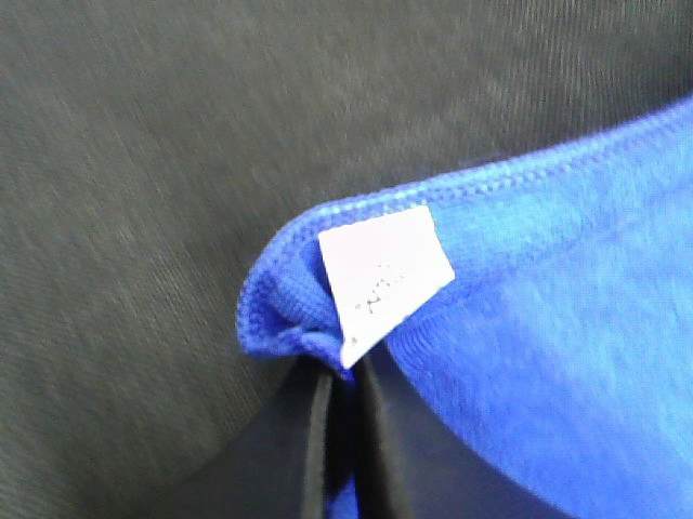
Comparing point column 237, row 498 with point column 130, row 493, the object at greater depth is point column 130, row 493.
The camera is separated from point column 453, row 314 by 144 millimetres.
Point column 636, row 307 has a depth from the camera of 144 millimetres.
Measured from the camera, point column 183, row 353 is 155 millimetres away.
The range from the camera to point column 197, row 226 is 170 millimetres.
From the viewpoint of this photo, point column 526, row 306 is 144 millimetres away.
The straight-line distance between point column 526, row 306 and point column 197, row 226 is 101 millimetres.
